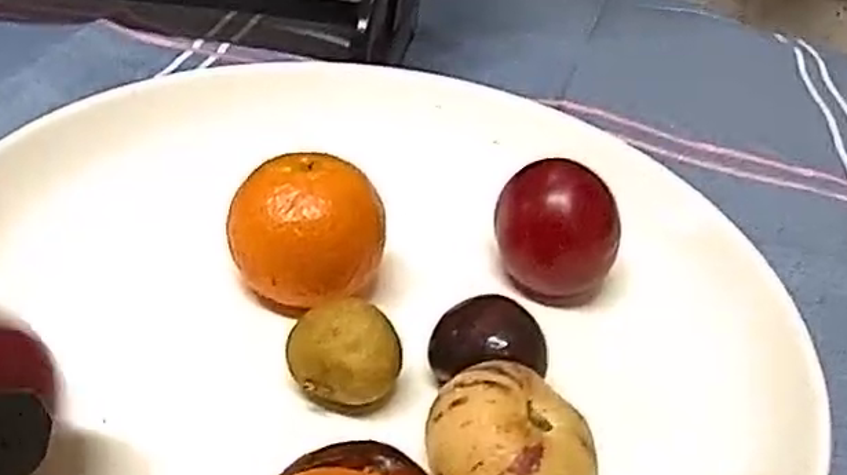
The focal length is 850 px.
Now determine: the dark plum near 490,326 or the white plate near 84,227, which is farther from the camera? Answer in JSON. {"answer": "white plate"}
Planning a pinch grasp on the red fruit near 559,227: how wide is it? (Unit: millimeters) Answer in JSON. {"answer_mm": 37}
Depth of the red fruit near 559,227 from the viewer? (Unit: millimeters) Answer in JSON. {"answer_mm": 239}
